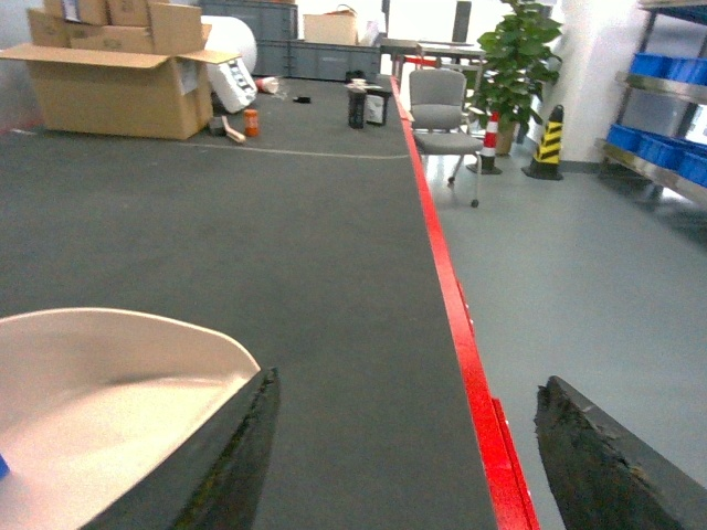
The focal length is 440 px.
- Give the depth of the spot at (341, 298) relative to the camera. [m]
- About 0.686 m from the camera.
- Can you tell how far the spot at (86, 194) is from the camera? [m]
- The spot at (86, 194) sits about 0.975 m away.
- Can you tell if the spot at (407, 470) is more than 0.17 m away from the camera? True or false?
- True
